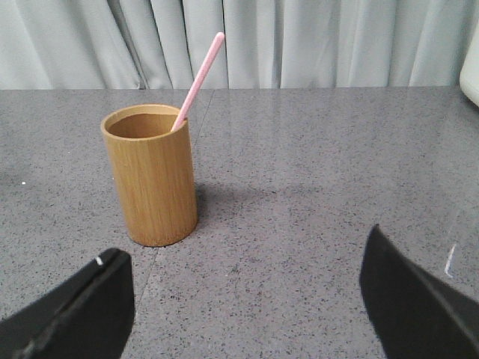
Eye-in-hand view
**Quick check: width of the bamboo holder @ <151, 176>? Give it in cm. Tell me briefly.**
7.6 cm or so.

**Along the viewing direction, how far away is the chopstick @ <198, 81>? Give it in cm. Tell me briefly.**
I'd estimate 33.5 cm.

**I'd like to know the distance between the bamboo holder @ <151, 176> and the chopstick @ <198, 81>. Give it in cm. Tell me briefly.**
roughly 9.8 cm

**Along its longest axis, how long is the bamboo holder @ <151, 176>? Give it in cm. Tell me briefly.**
Estimated 15.1 cm.

